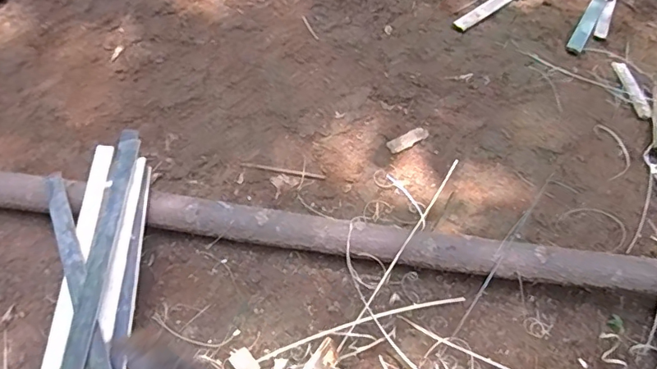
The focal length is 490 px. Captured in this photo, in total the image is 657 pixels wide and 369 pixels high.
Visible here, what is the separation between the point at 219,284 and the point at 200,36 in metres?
0.609

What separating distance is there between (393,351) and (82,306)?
1.393 feet

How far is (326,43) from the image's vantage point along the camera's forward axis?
108.8 centimetres

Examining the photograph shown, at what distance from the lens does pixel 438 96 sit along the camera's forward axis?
38.72 inches

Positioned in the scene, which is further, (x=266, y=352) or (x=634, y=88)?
(x=634, y=88)

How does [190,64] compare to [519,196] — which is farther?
[190,64]

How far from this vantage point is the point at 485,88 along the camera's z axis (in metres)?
1.002

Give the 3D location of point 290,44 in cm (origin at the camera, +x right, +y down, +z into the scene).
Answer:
(-8.4, -30.9, 107.5)

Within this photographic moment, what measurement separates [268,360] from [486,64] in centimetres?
75.2

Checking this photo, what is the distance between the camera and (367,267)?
764 mm

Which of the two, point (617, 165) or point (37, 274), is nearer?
point (37, 274)

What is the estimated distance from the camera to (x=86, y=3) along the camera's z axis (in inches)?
45.44

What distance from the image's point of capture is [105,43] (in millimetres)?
1079

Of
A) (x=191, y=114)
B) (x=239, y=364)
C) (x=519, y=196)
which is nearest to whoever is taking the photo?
(x=239, y=364)

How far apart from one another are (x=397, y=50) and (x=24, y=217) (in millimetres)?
789

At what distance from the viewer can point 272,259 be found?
0.765m

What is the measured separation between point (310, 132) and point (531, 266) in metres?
0.455

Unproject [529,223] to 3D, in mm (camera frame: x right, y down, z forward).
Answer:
(338, 66, 822)

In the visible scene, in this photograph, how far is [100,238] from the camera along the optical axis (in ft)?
2.281

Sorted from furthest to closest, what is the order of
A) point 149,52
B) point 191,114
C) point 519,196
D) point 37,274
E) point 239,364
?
1. point 149,52
2. point 191,114
3. point 519,196
4. point 37,274
5. point 239,364

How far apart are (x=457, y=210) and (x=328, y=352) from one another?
1.558 ft

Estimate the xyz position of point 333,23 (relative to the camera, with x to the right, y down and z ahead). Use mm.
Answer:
(10, -373, 1128)

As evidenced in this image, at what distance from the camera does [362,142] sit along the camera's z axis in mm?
921
